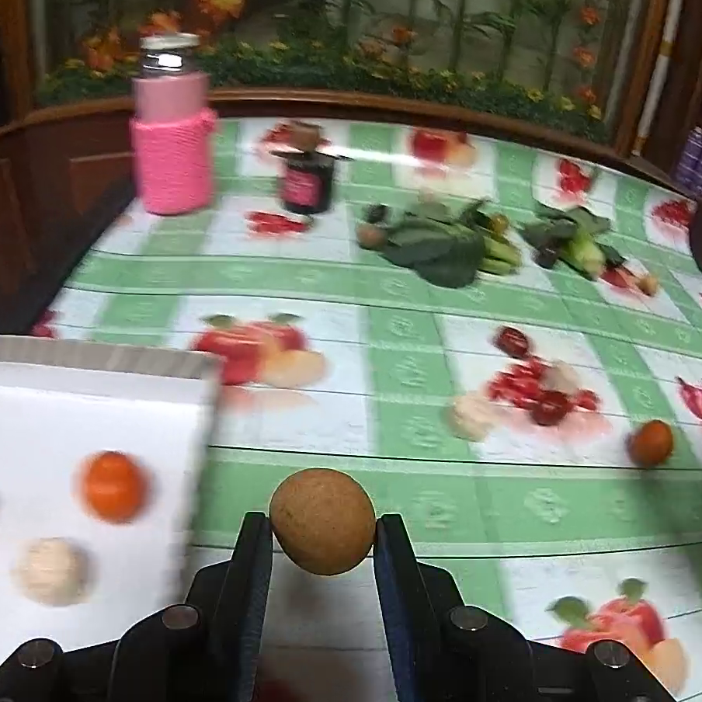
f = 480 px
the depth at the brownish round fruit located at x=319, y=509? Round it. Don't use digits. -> eleven centimetres
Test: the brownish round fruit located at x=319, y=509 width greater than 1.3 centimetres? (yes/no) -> yes
